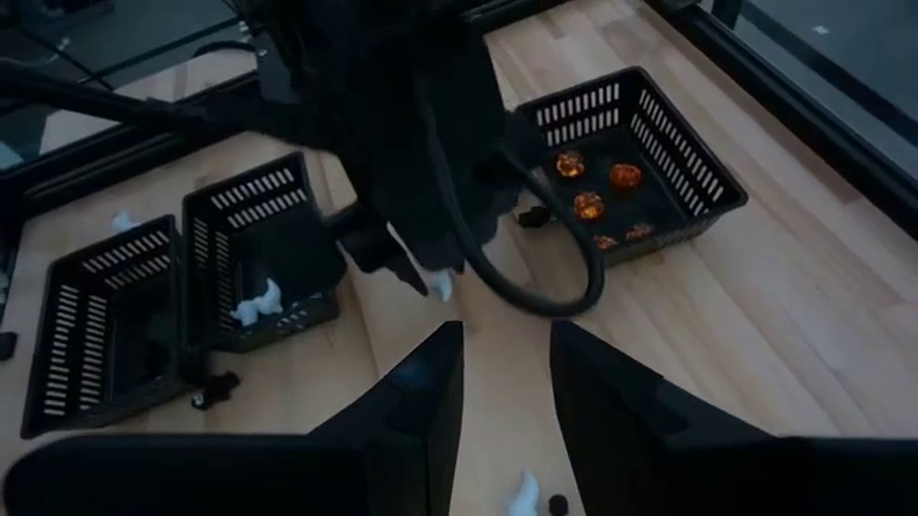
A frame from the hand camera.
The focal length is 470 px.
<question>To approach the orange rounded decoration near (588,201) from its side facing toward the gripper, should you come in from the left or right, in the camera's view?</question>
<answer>left</answer>
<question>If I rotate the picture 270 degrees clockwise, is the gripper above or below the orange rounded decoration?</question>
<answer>below</answer>
